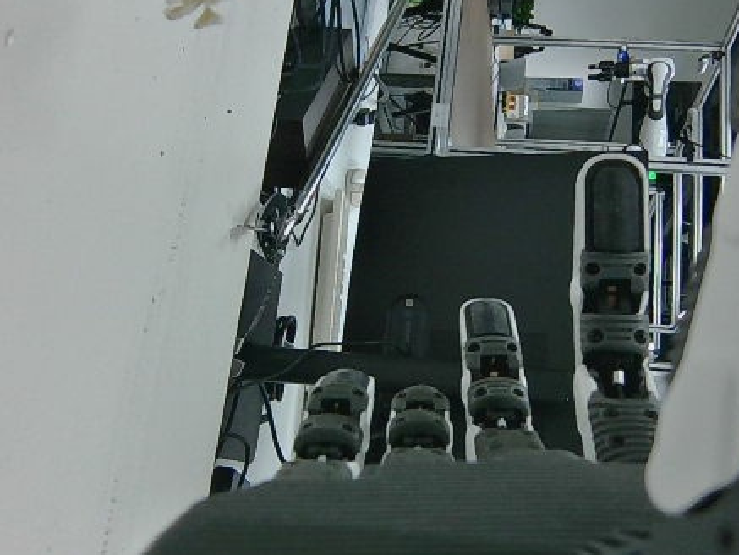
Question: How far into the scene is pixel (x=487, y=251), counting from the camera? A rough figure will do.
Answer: 0.78 metres

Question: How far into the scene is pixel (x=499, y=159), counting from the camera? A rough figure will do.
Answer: 0.82 metres

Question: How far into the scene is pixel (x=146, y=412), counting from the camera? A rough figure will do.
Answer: 0.47 metres

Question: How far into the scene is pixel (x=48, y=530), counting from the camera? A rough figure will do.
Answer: 0.38 metres

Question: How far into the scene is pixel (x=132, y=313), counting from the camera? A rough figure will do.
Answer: 0.44 metres

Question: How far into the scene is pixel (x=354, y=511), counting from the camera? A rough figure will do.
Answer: 0.09 metres

